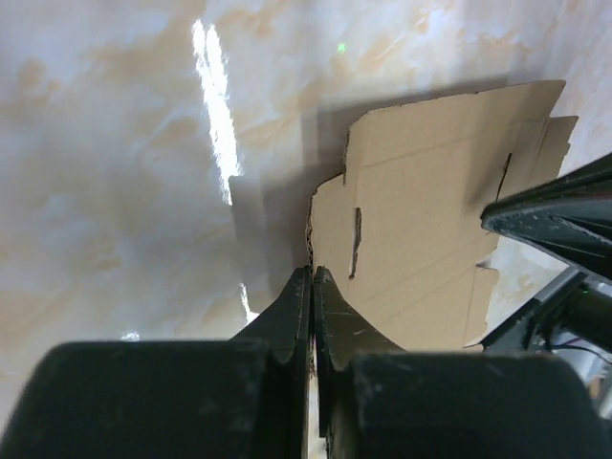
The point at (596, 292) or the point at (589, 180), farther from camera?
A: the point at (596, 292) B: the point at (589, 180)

A

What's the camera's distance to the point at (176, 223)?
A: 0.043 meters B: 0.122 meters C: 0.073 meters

B

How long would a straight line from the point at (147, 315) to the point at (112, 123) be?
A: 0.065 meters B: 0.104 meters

A

